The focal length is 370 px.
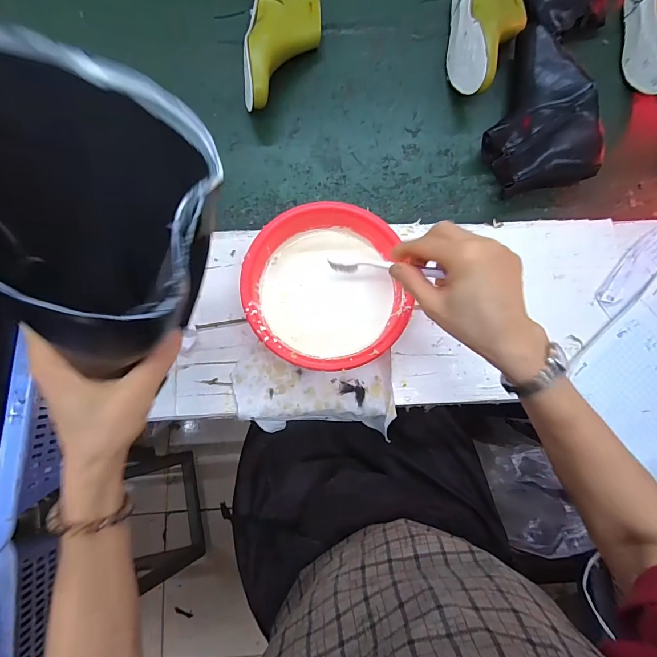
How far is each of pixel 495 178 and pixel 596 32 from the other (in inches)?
14.14

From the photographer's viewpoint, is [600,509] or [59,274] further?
[600,509]

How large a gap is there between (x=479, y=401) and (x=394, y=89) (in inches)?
19.74

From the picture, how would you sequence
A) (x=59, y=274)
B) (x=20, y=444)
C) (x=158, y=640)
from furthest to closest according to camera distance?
(x=158, y=640) → (x=20, y=444) → (x=59, y=274)

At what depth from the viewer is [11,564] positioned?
1.204ft

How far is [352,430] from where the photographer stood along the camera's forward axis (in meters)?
0.54

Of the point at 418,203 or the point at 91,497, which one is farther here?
the point at 418,203

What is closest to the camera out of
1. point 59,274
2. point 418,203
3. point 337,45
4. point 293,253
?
point 59,274

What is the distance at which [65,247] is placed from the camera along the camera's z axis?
20.8cm

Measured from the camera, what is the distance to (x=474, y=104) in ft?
1.91

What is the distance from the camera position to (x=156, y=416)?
0.45 metres

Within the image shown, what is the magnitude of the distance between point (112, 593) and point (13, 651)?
0.19 m

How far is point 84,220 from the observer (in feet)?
0.72

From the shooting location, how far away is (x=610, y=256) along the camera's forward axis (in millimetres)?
501

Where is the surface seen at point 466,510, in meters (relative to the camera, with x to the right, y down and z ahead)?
(0.176, 0.231, 0.465)

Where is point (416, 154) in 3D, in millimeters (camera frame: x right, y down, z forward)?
(136, -269, 564)

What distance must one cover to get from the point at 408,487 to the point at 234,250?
386 mm

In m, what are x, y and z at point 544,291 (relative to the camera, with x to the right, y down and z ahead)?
(0.296, -0.051, 0.501)

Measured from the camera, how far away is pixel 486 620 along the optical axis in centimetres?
20.6

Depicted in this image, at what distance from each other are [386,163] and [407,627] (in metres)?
0.55

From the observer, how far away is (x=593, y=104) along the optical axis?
522 millimetres

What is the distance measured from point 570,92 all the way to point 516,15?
169 mm
